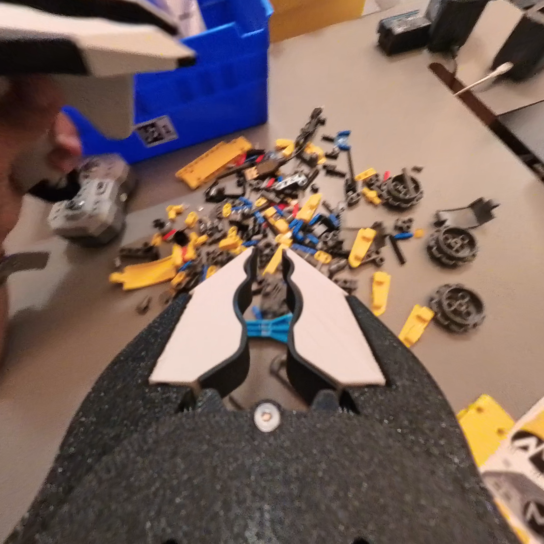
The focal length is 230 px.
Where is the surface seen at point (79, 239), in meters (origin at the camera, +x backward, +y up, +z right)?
(-0.240, 0.034, -0.202)

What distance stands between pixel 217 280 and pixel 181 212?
7.47 inches

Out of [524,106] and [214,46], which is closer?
[214,46]

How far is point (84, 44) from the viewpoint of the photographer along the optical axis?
11.3cm

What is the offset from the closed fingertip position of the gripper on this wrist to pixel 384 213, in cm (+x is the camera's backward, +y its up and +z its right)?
(-8.4, 4.6, 11.6)

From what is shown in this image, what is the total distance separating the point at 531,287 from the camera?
0.646ft

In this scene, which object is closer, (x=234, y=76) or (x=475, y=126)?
(x=234, y=76)

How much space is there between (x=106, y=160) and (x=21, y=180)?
10.7 centimetres

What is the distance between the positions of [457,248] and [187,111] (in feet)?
1.019

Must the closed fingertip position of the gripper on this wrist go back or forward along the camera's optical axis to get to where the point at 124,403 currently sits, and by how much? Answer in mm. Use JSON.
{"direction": "back", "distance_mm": 95}

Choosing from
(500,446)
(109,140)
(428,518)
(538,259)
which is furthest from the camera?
(109,140)

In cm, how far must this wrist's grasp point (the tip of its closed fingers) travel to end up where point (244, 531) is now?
12.9

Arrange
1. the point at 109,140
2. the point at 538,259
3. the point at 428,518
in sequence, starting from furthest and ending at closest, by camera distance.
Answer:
1. the point at 109,140
2. the point at 538,259
3. the point at 428,518

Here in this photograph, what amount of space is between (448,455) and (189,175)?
0.989 ft

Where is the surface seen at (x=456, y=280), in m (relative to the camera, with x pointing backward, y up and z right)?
(-0.205, -0.008, 0.166)

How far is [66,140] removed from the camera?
153 mm

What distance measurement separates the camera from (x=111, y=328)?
22.0cm

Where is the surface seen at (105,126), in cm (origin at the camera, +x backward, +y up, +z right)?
(-15.6, 9.9, -11.3)

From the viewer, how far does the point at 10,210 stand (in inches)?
6.44

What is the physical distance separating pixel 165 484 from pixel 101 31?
0.634 ft

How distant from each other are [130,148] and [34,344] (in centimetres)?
23.4

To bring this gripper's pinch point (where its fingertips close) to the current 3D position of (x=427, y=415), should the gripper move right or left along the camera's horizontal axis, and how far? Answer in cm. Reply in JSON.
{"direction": "right", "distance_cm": 3.8}

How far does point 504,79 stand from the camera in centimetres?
28.7

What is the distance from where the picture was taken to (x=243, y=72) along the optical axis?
0.236 metres

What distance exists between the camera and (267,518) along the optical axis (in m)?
0.039

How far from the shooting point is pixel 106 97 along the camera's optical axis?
0.143 m

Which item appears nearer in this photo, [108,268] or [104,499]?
[104,499]
